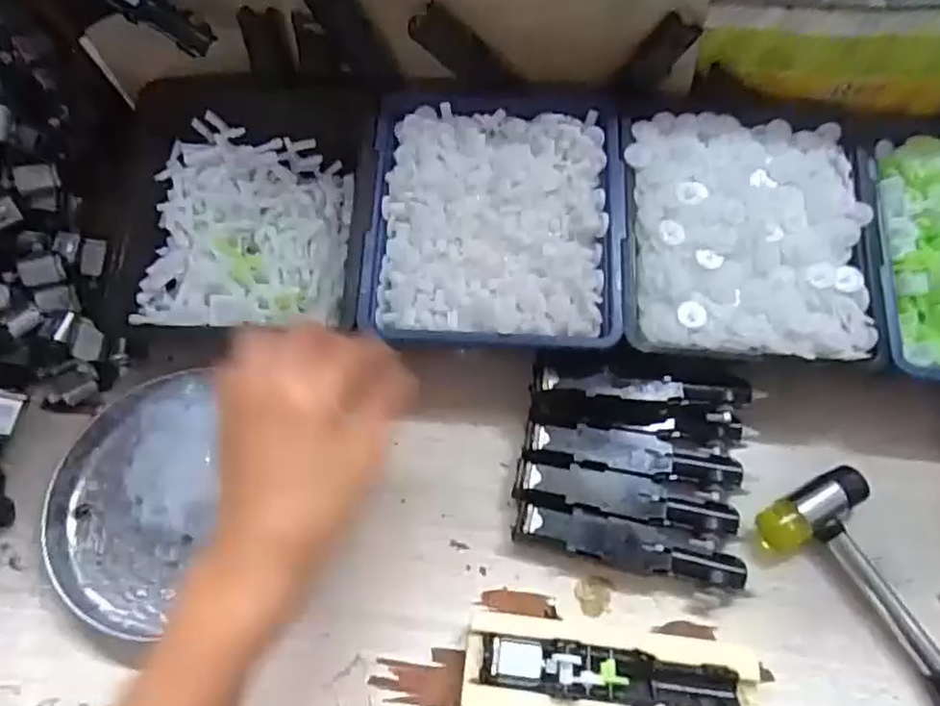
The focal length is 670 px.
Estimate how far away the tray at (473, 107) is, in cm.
39.0
